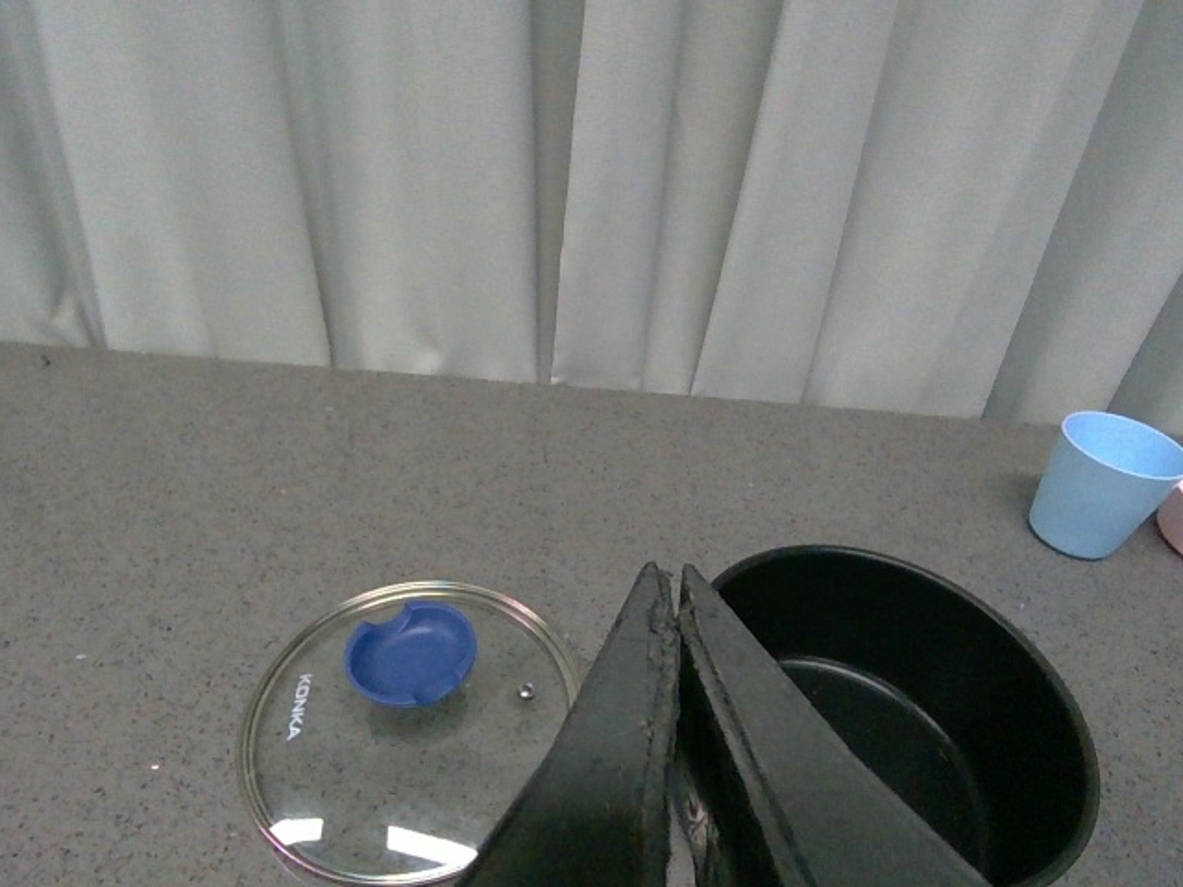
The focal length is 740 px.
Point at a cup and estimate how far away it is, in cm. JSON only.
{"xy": [1111, 472], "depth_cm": 47.4}
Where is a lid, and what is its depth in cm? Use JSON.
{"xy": [372, 793], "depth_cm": 34.3}
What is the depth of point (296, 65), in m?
0.526
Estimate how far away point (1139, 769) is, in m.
0.389
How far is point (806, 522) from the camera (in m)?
0.533
